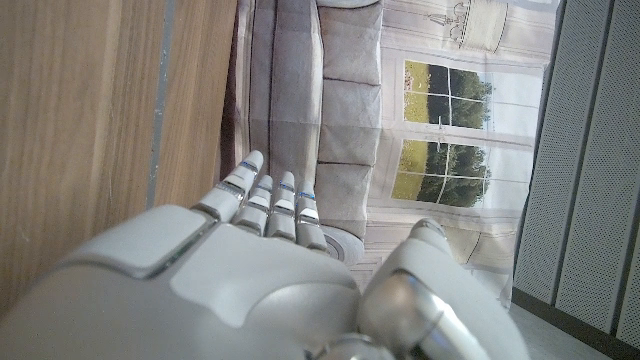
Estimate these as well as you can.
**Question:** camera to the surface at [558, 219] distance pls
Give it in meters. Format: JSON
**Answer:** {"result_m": 1.135}

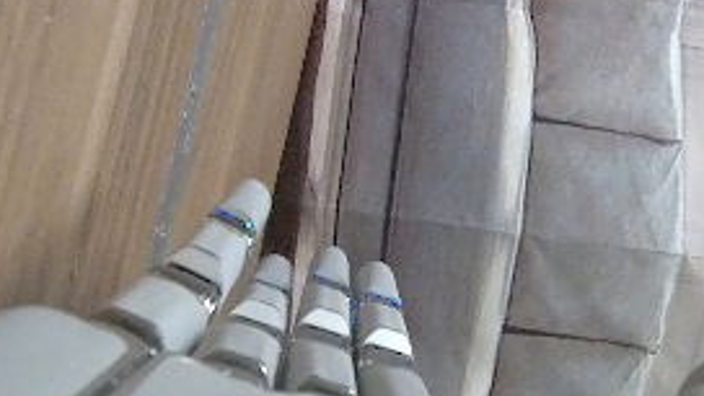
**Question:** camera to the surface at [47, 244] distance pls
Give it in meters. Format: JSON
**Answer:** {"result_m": 0.195}

